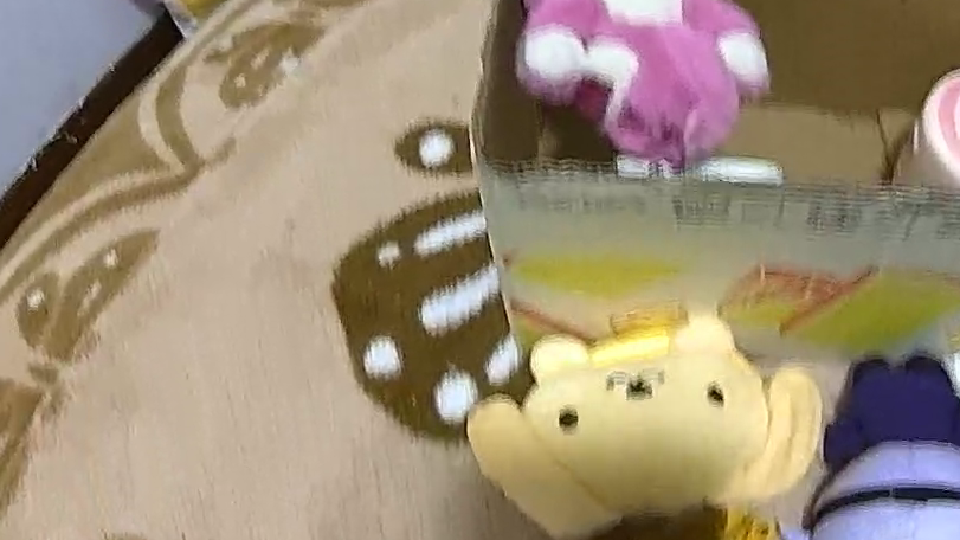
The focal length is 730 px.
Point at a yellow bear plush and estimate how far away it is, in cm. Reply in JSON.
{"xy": [652, 418], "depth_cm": 22.1}
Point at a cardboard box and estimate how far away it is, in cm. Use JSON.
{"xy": [823, 263], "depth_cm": 20.4}
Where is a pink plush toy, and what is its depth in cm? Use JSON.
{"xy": [652, 55], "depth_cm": 19.9}
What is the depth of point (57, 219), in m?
0.39
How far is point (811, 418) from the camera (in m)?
0.23
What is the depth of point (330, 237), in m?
0.32
